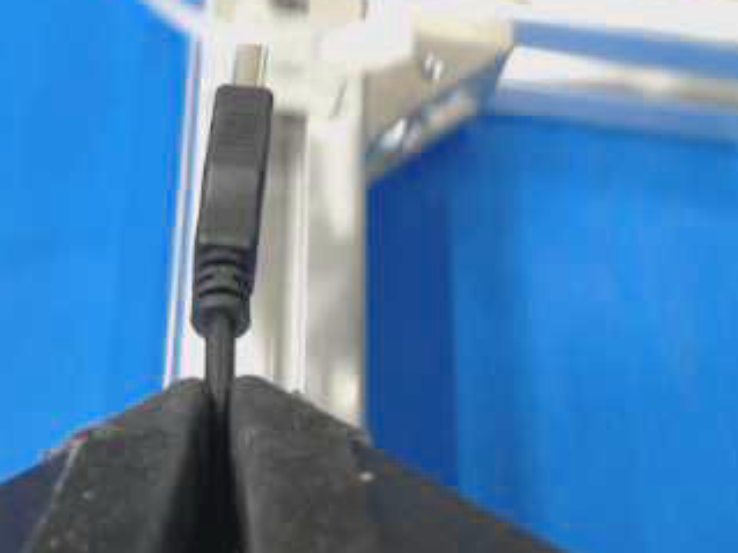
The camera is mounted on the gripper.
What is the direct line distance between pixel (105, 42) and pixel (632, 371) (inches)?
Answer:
4.8 inches
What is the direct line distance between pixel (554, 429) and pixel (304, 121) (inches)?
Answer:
2.8 inches
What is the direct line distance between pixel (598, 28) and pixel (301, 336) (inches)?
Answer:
3.6 inches
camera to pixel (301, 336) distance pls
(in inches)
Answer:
9.4 inches
